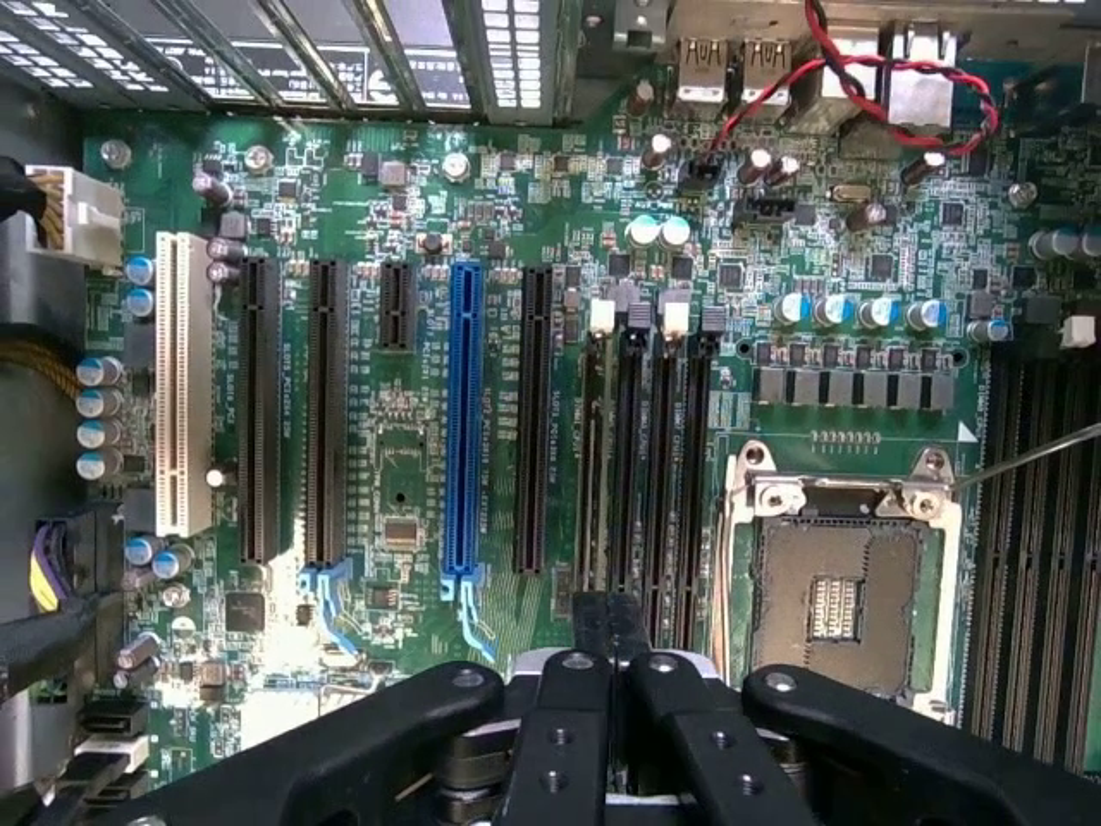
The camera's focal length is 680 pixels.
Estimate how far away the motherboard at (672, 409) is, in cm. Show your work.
Physical span ~ 26.8 cm
Edge pixels: (99, 451), (988, 386)
Span in the image = sqrt((988 - 99)**2 + (451 - 386)**2) = 891 px
Depth = focal length * physical span / span in the image = 680 * 26.8 / 891 = 20.5 cm
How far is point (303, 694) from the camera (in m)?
0.206
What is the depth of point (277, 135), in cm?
19.7
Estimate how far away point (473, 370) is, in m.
0.195
